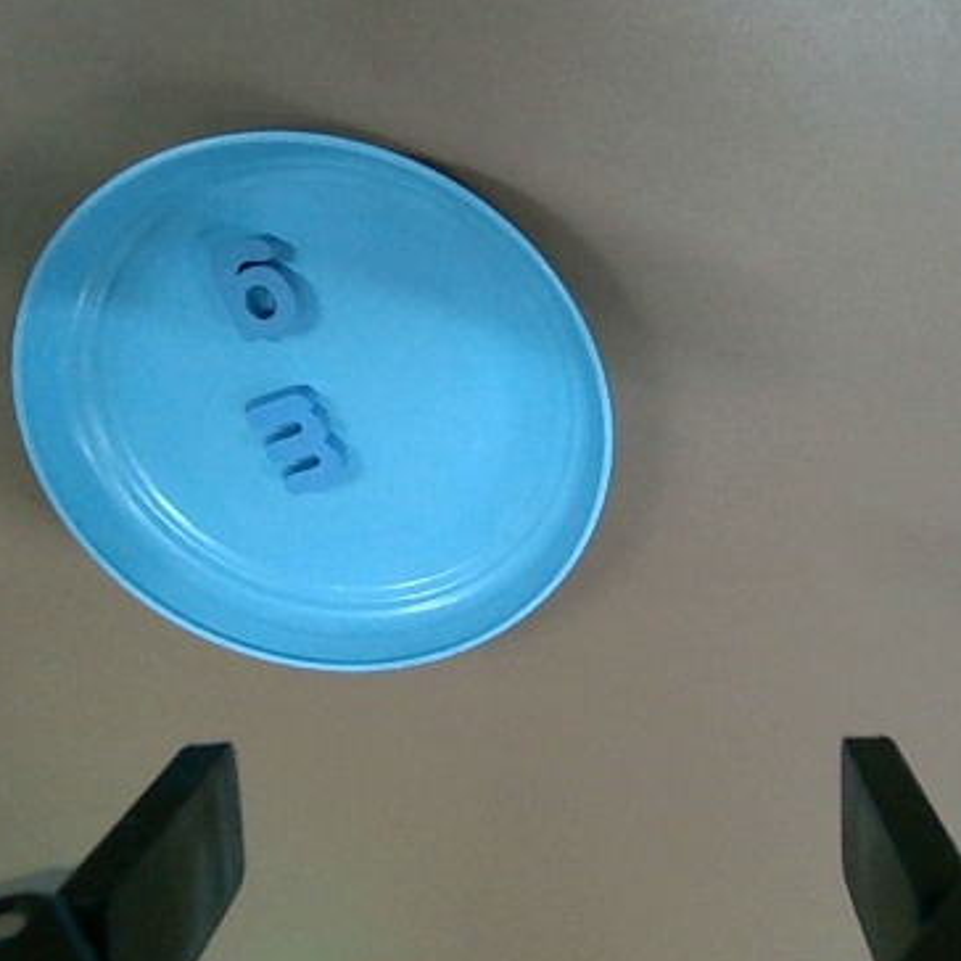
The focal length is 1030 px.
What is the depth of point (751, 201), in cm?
32.3
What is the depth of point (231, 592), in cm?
37.5
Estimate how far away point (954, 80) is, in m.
0.306
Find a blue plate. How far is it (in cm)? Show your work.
Pixel: (315, 397)
Edges: (21, 303), (602, 497)
Size in pixels = sqrt((602 - 21)^2 + (497 - 303)^2) = 613 px
Physical size ≈ 19.4 cm
Distance = focal length * physical size / size in pixels = 1030 * 19.4 / 613 = 32.6 cm
